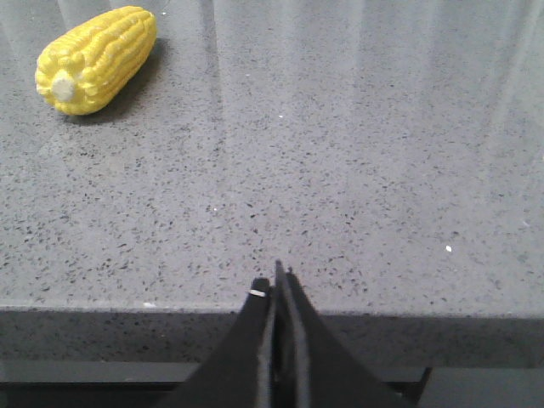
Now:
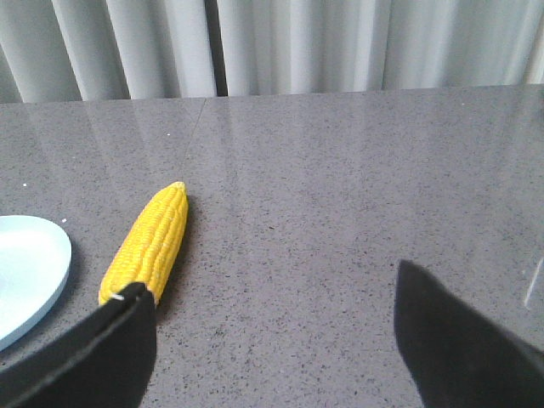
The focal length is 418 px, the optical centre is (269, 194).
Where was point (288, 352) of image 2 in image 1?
[267, 143]
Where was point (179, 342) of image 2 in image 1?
[135, 134]
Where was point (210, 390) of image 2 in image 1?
[168, 169]
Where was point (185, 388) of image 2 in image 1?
[138, 167]
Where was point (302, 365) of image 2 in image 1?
[282, 153]
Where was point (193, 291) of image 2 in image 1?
[156, 100]
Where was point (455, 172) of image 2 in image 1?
[463, 28]
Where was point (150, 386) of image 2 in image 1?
[93, 164]
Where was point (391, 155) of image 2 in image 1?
[392, 17]
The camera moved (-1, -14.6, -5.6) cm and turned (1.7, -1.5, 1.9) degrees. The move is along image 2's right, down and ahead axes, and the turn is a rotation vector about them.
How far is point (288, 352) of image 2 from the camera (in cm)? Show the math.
Match in image 1: (267, 143)
Lens distortion: small
Corrected for the turn = (267, 143) rotated by (-1.7, 1.5, -1.9) degrees = (276, 155)
Parallax in y = 155 - 352 = -197 px
Pixels from centre = 155 - 194 = -39 px
Depth = (focal length * move down - pixels from centre * move ahead) / parallax = (418 * (-14.6) - (-39) * (-5.6)) / (-197) = (-6102.8 - 218.4) / (-197) = -6321.2 / (-197) = 32.1 cm
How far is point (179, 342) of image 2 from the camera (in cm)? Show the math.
Match in image 1: (135, 134)
Lens distortion: small
Corrected for the turn = (135, 134) rotated by (-1.7, 1.5, -1.9) degrees = (146, 151)
Parallax in y = 151 - 342 = -191 px
Pixels from centre = 151 - 194 = -43 px
Depth = (focal length * move down - pixels from centre * move ahead) / parallax = (418 * (-14.6) - (-43) * (-5.6)) / (-191) = (-6102.8 - 240.8) / (-191) = -6343.6 / (-191) = 33.2 cm
